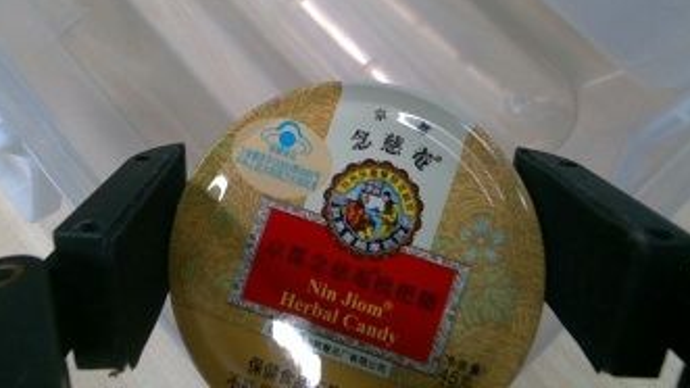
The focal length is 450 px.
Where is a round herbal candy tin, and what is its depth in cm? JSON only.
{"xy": [359, 257], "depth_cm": 7.1}
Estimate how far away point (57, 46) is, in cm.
23.6
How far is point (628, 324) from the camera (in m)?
0.06
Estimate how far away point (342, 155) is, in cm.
7.3
